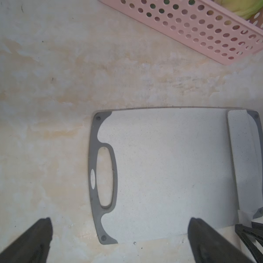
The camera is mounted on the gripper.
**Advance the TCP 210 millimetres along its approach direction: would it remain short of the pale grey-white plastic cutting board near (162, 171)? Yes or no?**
No

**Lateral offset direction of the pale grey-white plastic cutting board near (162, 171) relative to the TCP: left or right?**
Right

